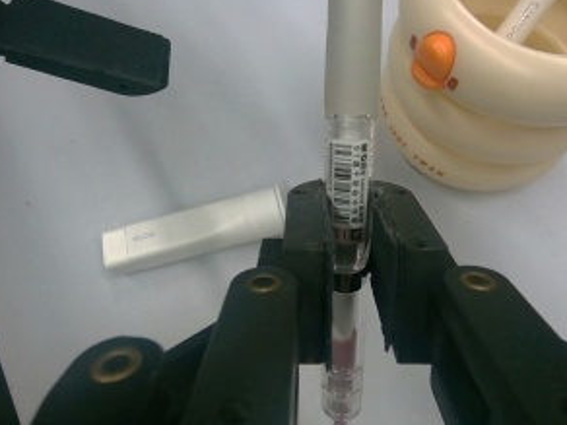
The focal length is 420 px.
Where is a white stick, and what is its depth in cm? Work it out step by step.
Position in the image: (191, 231)
Endpoints: (189, 210), (201, 255)
Span in pixels = sqrt((201 - 189)^2 + (255 - 210)^2) = 47 px
Real span ≈ 2.2 cm
Distance = focal length * real span / span in pixels = 420 * 2.2 / 47 = 19.7 cm
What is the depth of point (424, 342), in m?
0.076
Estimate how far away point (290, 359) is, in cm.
5.4
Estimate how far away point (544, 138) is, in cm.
16.6
